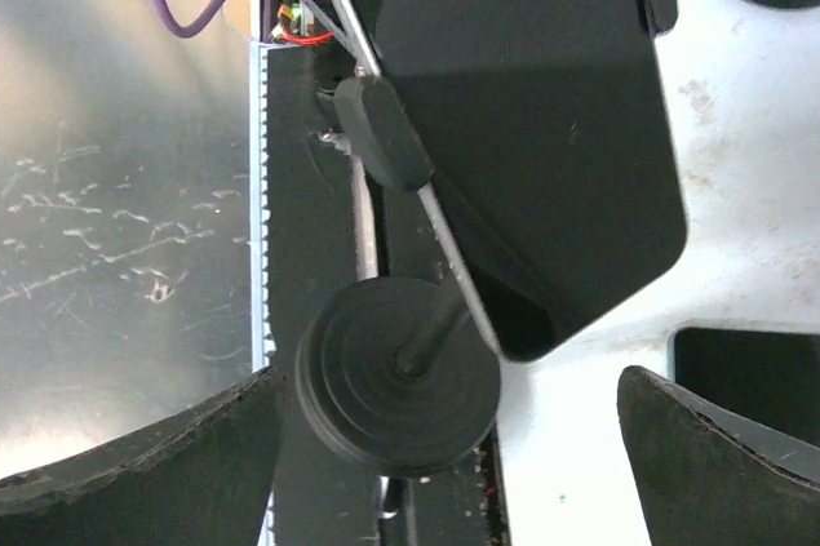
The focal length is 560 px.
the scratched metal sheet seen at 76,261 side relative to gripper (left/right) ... left
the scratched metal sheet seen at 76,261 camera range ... 357 mm
